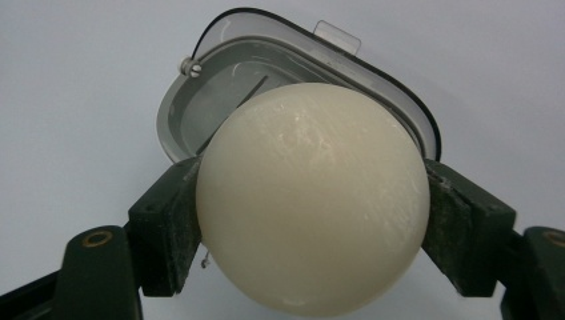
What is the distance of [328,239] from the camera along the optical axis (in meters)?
0.075

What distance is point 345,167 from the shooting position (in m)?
0.075

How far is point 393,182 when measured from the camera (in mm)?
75

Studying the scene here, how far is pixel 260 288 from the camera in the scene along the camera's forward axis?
79 millimetres

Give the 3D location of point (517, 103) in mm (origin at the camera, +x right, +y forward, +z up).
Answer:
(132, 160, 31)

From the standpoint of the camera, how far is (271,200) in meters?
0.077

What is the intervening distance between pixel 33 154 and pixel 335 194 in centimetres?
24.4

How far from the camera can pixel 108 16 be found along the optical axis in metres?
0.226

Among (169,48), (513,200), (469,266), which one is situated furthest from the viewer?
(169,48)

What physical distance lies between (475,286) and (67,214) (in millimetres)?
236

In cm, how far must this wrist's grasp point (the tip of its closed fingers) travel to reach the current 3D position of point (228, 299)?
10.3

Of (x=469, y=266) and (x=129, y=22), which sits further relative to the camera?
(x=129, y=22)

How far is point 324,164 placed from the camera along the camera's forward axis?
0.075 metres

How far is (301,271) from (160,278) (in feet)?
0.115

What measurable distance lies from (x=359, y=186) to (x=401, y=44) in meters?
0.141

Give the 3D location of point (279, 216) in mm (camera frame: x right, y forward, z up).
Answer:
(-1, 77, -15)

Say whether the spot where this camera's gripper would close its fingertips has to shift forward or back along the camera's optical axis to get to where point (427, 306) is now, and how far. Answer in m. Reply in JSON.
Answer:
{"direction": "forward", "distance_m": 0.039}

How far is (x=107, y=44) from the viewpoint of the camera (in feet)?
0.725

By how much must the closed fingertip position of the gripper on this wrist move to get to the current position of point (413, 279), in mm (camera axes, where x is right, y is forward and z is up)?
(62, 42, -58)

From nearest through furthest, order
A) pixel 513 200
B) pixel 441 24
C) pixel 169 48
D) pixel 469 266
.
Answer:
pixel 469 266, pixel 513 200, pixel 441 24, pixel 169 48

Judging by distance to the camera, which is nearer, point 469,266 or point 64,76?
point 469,266

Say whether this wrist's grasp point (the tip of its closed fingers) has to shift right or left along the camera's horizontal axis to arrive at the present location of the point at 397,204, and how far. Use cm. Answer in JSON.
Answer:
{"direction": "right", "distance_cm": 2.1}

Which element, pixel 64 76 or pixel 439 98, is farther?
pixel 64 76

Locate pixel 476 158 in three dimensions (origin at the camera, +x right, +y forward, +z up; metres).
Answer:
(0.108, 0.159, 0.001)

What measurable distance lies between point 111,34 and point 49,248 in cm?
16.2

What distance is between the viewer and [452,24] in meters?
0.175

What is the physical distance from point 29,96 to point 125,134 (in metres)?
0.096
